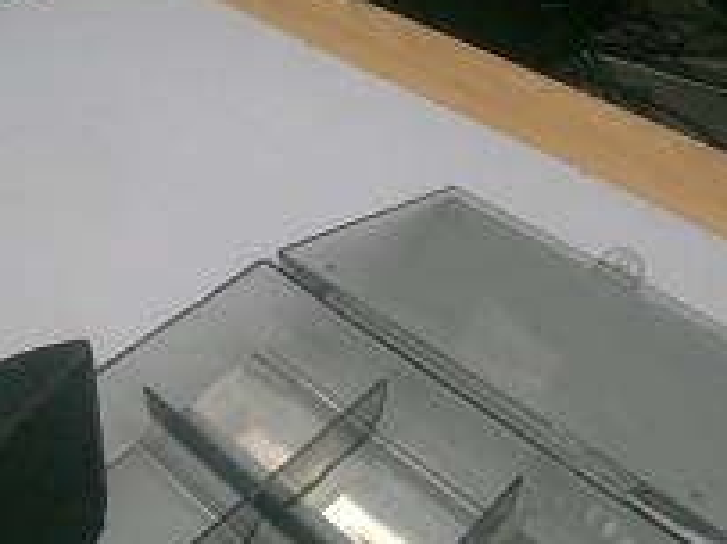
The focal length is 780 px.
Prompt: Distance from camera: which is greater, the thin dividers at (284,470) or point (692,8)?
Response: point (692,8)

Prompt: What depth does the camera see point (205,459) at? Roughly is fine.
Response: 27 cm

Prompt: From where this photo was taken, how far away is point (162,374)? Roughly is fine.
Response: 28 cm

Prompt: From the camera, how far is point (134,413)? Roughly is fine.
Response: 27 cm

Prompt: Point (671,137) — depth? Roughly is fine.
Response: 47 cm

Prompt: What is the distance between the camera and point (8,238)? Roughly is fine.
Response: 37 cm

